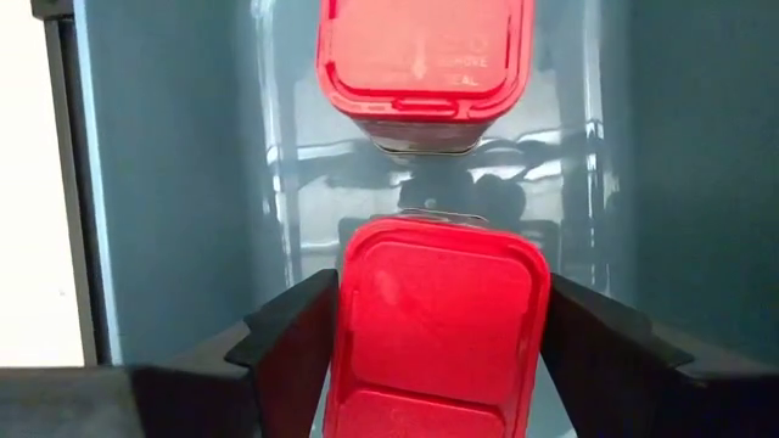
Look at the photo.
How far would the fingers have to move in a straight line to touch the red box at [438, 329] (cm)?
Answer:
That's about 2.0 cm.
